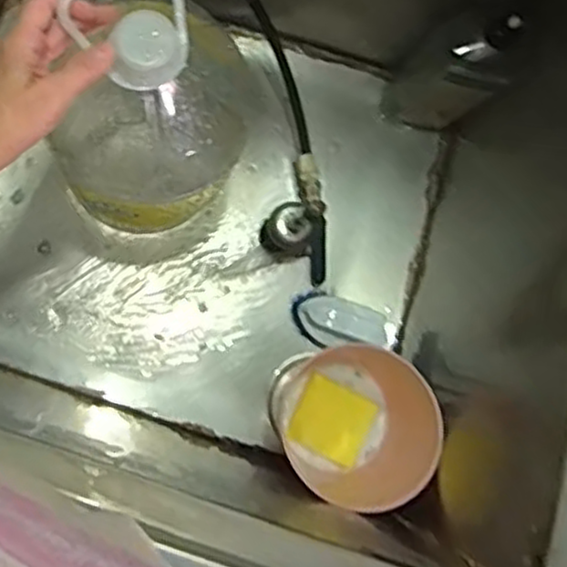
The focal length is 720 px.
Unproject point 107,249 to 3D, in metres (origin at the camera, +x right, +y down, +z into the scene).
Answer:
(-0.224, -0.044, 0.889)

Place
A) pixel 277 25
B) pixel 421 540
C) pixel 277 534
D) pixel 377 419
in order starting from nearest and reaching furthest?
pixel 277 534
pixel 421 540
pixel 377 419
pixel 277 25

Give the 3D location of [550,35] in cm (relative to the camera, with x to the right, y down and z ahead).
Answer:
(25.4, -24.5, 72.8)

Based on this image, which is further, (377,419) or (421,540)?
(377,419)

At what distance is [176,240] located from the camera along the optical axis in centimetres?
90.1

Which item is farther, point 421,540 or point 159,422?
point 159,422

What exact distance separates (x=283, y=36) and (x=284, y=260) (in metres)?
0.30

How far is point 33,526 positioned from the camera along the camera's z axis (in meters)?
0.31

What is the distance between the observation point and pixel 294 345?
3.017 ft

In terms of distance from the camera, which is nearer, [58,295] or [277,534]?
[277,534]

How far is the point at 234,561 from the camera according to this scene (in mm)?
484

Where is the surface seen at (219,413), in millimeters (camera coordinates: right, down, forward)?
(-83, 154, 904)

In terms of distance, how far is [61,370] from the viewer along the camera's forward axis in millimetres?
869

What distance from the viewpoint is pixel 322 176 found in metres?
0.94

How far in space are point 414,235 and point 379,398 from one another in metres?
0.23

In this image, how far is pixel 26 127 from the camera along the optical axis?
441mm

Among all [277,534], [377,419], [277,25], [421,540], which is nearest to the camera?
[277,534]

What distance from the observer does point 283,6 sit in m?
0.92

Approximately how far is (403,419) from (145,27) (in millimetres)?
538

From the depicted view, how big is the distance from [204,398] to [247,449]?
78 millimetres

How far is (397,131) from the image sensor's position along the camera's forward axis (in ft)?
3.21

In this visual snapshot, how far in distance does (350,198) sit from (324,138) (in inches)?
3.37

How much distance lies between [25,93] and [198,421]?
55.0 cm
